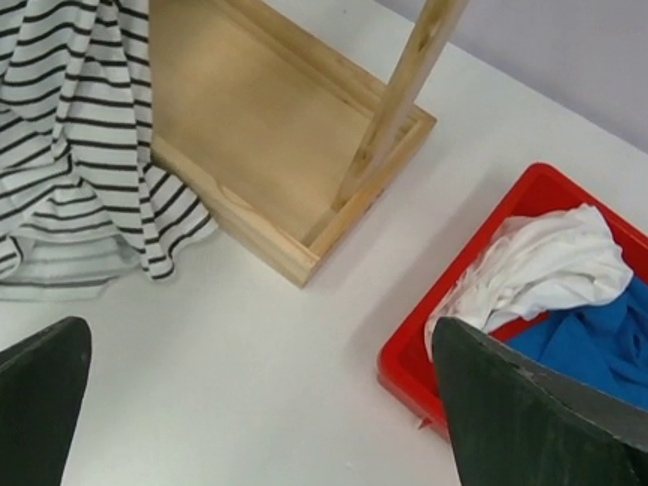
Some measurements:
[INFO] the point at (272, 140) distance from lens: 0.654 metres.
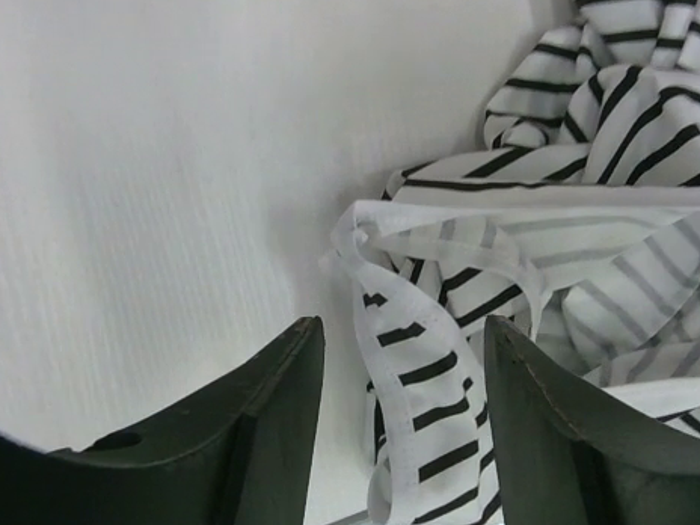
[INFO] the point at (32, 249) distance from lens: 0.238 metres.
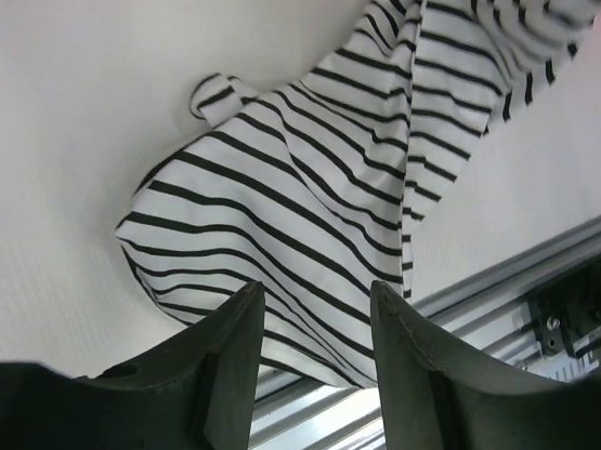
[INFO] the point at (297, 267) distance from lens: 0.277 metres.
